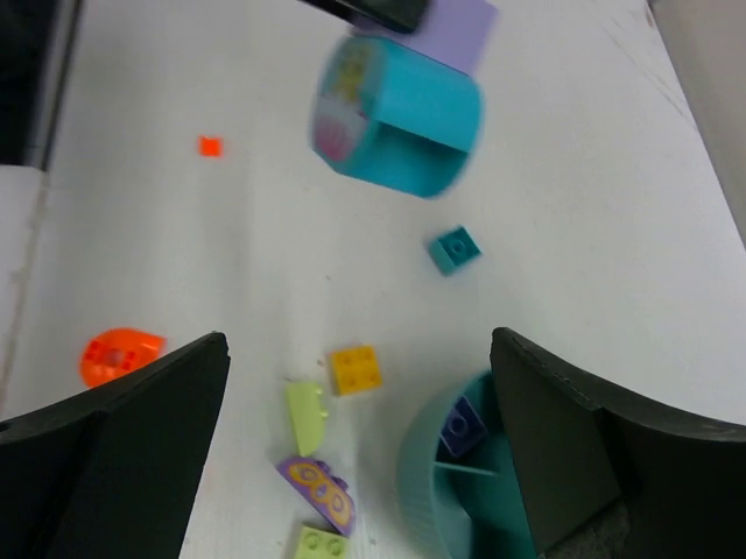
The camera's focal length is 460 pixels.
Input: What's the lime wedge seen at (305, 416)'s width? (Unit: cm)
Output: 2.7cm
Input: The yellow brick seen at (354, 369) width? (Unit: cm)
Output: 3.5cm
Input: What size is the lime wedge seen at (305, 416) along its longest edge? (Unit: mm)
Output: 47mm
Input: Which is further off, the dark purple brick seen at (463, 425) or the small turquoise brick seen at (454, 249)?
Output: The small turquoise brick
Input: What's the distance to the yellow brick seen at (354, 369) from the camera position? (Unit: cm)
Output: 33.8cm
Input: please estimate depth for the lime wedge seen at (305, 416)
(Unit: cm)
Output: 30.6cm
